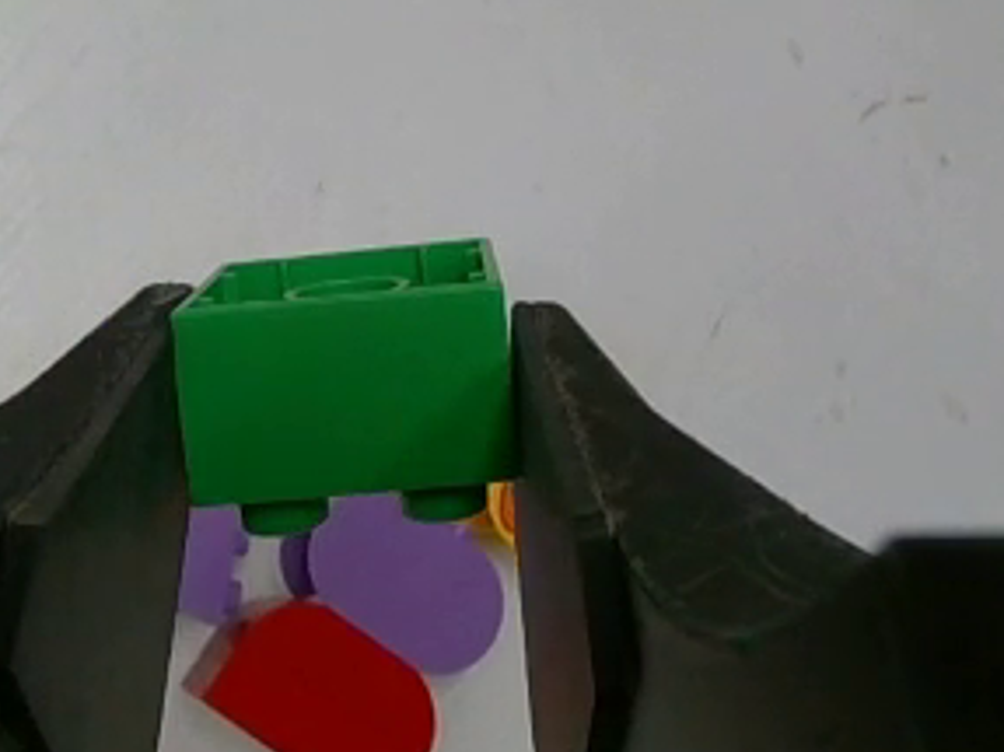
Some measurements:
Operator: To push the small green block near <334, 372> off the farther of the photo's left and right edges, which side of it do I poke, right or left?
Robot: Left
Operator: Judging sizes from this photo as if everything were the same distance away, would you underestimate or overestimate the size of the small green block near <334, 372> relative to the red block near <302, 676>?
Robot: Overestimate
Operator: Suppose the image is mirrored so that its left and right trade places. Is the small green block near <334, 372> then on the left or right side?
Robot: Right
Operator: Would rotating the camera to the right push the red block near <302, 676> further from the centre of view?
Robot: Yes
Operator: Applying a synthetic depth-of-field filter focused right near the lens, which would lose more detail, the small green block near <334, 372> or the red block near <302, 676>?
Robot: The red block
